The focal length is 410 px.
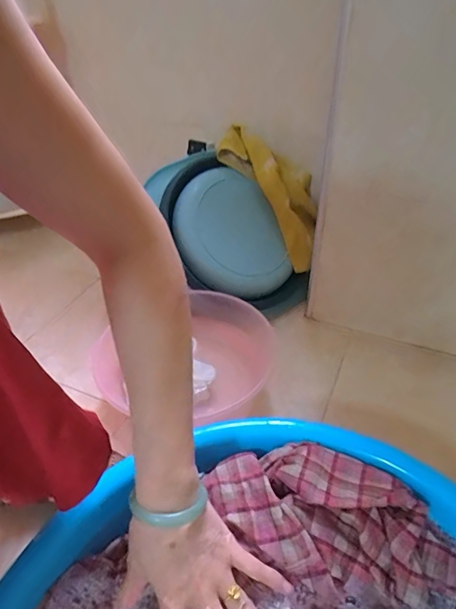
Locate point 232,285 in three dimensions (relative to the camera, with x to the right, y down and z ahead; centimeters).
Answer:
(0.8, -3.6, 80.8)

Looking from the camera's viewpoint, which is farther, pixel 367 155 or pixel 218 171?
pixel 218 171

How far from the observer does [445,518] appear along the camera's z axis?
0.40 metres

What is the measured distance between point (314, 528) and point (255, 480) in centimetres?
6.8

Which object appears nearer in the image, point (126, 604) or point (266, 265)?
point (126, 604)

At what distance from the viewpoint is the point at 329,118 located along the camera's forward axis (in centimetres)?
67.9

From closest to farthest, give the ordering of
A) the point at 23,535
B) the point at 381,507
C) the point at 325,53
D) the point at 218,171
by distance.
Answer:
the point at 381,507
the point at 23,535
the point at 325,53
the point at 218,171

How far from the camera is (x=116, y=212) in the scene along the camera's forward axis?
293 mm

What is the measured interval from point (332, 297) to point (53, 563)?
655 mm

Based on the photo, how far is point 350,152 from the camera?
2.235ft

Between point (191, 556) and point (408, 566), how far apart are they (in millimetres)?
191

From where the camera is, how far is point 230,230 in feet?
2.68

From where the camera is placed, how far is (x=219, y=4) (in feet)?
2.78

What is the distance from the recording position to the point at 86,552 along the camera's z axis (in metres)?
0.40

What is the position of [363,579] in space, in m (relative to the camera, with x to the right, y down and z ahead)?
(0.122, 0.249, 0.374)

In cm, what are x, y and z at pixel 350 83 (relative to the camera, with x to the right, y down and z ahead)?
(16.9, -30.3, 56.9)

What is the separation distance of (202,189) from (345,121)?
0.29m

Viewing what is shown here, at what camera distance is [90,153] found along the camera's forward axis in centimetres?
26.6

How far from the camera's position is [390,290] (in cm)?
77.5

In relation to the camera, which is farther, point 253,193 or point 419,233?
point 253,193

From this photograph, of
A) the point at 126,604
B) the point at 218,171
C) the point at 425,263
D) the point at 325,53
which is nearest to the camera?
the point at 126,604

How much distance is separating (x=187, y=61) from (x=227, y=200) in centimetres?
38.6

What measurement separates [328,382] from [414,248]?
0.27 meters
